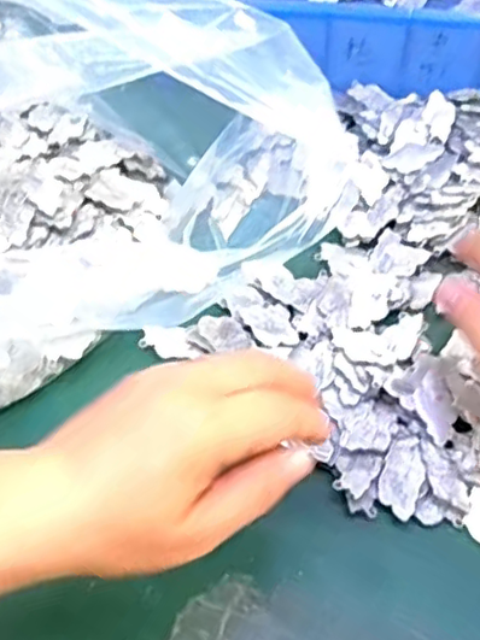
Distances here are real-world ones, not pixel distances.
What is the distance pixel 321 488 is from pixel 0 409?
181mm

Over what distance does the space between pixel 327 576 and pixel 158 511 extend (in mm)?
135

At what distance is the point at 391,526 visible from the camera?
0.360m

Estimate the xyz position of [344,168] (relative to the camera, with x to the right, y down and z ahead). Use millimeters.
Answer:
(70, -102, 477)

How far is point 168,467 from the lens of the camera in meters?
0.250

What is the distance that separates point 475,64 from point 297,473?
353mm

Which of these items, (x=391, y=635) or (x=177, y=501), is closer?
(x=177, y=501)

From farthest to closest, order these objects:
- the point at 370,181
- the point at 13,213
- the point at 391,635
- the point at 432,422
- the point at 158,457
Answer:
the point at 370,181, the point at 13,213, the point at 432,422, the point at 391,635, the point at 158,457

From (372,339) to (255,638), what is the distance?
16.9 centimetres

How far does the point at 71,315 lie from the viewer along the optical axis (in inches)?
16.17

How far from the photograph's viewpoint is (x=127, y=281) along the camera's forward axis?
1.403 ft

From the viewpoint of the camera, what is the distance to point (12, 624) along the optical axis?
1.098 feet

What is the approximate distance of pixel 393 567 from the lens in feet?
1.152

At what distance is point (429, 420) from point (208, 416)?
16.2cm

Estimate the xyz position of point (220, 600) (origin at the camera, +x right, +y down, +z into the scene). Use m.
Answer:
(-0.010, 0.135, 0.346)

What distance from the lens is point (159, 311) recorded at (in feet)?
1.403

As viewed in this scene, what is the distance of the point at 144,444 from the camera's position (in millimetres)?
250

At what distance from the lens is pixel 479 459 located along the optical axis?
36.5 centimetres

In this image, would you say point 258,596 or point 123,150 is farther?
point 123,150

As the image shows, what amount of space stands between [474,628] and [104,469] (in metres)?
0.202

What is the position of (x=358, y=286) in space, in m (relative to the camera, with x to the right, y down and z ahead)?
(0.072, -0.021, 0.431)

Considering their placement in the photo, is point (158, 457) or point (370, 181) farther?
point (370, 181)

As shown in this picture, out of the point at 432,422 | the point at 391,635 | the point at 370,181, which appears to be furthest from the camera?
the point at 370,181
